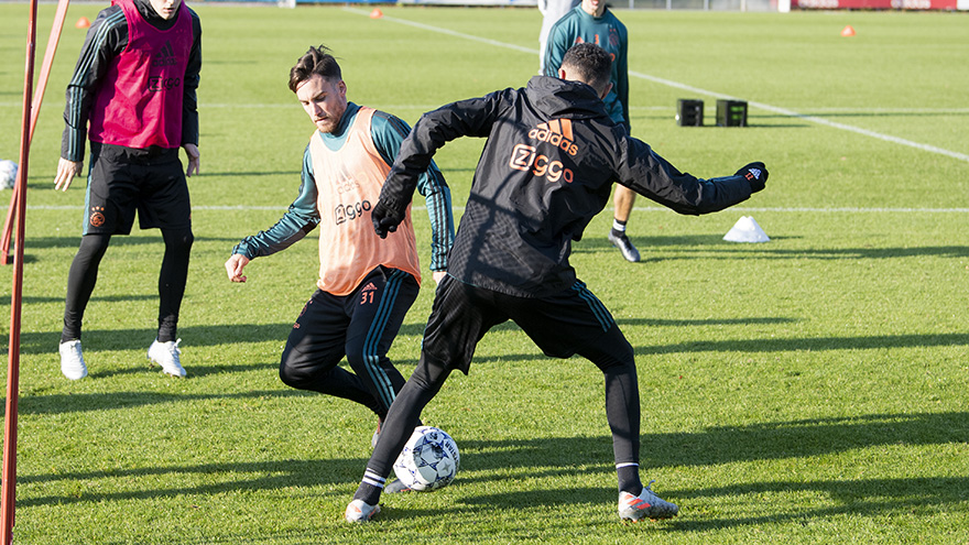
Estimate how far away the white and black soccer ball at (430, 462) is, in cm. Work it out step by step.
Opposite edges: (444, 431), (411, 489)
Physical size: about 27.7 cm
Size in the image = sqrt((444 - 411)^2 + (489 - 431)^2) = 67 px
Focal length: about 2200 px
Depth = focal length * physical size / size in the image = 2200 * 27.7 / 67 = 909.6 cm
